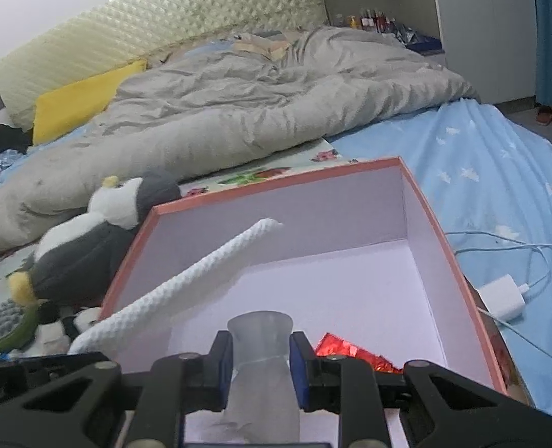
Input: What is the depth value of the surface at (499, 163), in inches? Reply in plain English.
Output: The distance from the camera to the surface at (499, 163) is 21.6 in.
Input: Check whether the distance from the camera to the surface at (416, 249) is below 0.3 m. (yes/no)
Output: no
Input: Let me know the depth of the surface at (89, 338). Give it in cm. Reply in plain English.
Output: The camera is separated from the surface at (89, 338) by 17.5 cm.
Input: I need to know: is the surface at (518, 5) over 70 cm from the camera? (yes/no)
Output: yes
